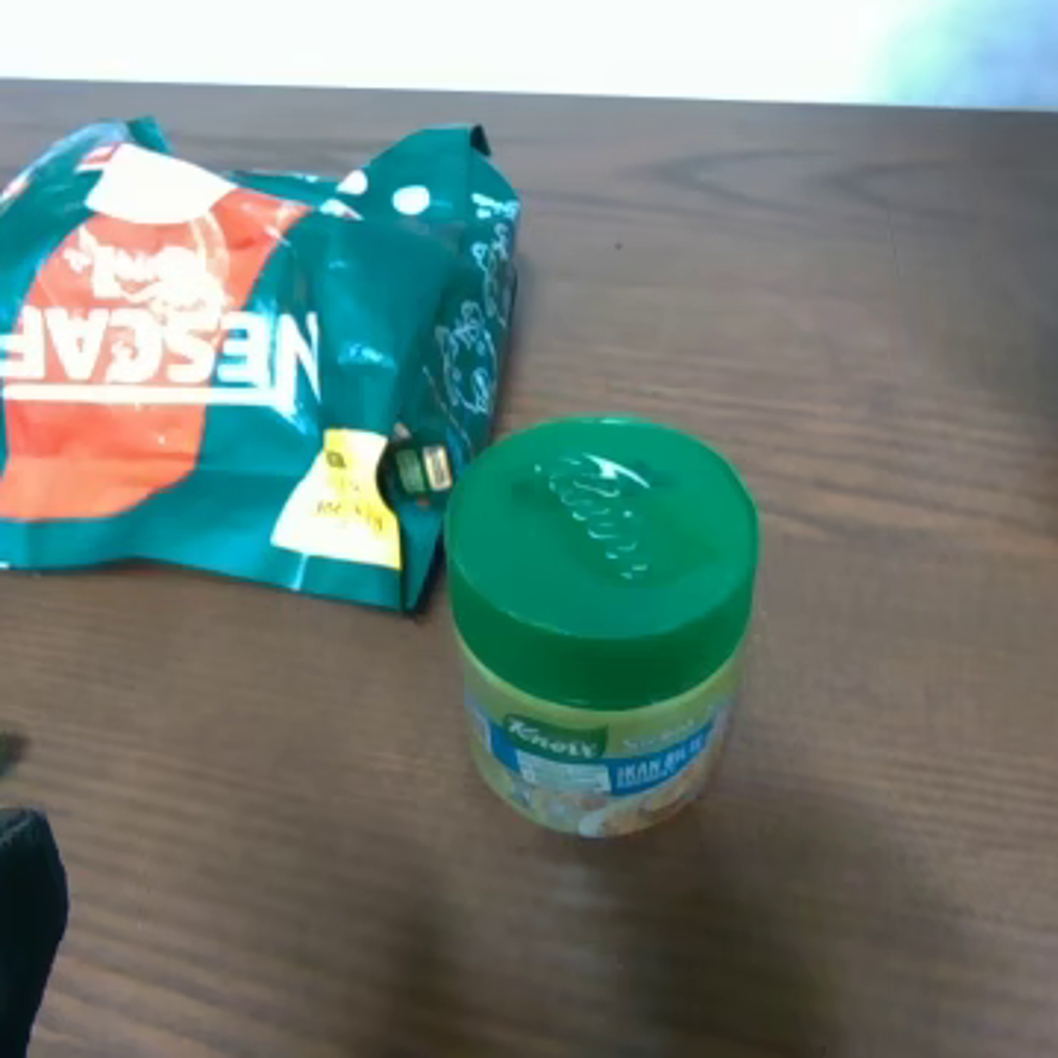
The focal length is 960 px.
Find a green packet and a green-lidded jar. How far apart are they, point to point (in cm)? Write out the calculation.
Green packet: pixel (168, 377), depth: about 29.1 cm
Green-lidded jar: pixel (601, 515), depth: about 19.9 cm
Difference in the image plane: about 13.1 cm
Depth difference = 29.1 - 19.9 = 9.2 cm
Distance = sqrt(difference in the image plane^2 + depth difference^2) = sqrt(13.1^2 + 9.2^2) = 16.0 cm
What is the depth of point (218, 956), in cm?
22.0
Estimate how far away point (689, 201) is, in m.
0.47
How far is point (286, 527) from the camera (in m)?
0.29
